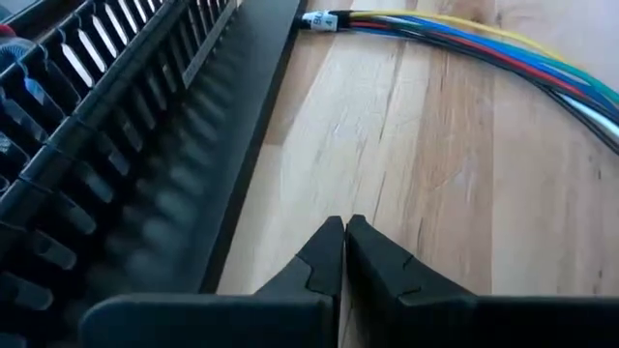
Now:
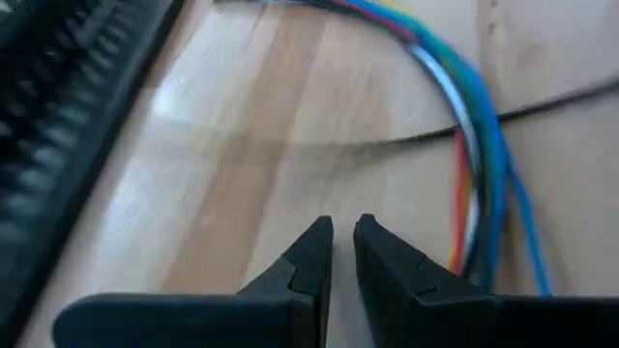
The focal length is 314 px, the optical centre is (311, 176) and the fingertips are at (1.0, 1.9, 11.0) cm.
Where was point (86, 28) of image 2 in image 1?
[191, 67]
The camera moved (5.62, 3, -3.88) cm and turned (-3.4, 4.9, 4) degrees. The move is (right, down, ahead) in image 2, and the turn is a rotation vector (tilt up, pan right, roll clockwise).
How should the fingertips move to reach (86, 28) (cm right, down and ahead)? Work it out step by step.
Match in image 1: (191, 67)
Lens distortion: small
Corrected for the turn = (191, 67) rotated by (3.4, -4.9, -4) degrees = (147, 51)
Shift in x = 147 - 86 = 61 px
Pixels from centre = 147 - 311 = -164 px
Depth = (focal length * move right - pixels from centre * move ahead) / shift = (314 * 5.62 - (-164) * (-3.88)) / 61 = (1764.68 - 636.32) / 61 = 1128.36 / 61 = 18.5 cm
Right of the camera: about -13.5 cm
Down from the camera: about -8.8 cm
Offset = (right, down, depth) - fingertips = (-13.5, -8.8, 18.5) - (1.0, 1.9, 11.0) = (-14.5, -10.7, 7.5) cm
If I closed now, would that point be between the fingertips? no
